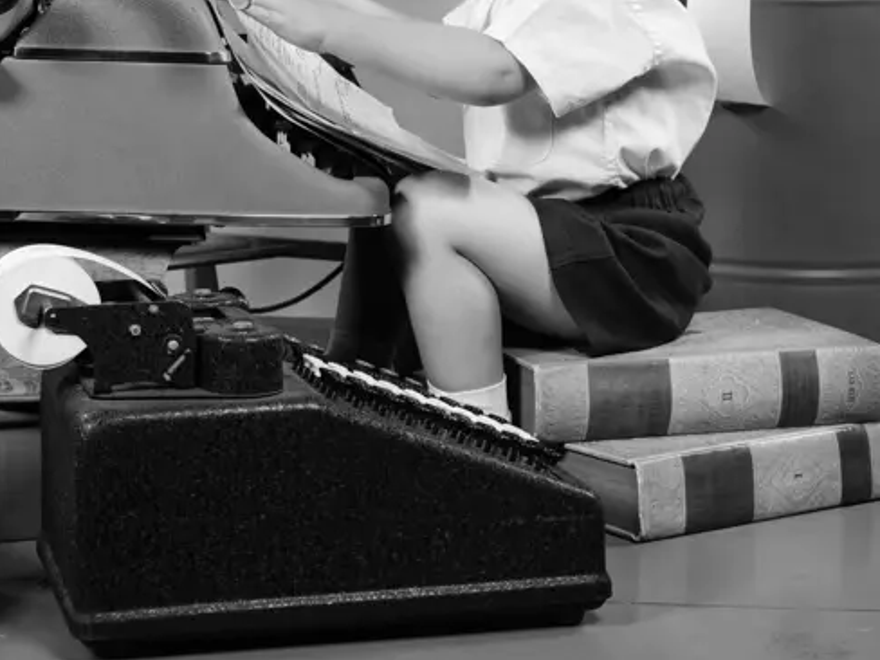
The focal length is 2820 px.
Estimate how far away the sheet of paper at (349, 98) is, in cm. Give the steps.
Edge pixels: (242, 40), (468, 175)
Actual span ≈ 17.9 cm
Span in the image = √((468 - 242)² + (175 - 40)²) = 263 px
Depth = focal length × actual span / span in the image = 2820 × 17.9 / 263 = 191.9 cm
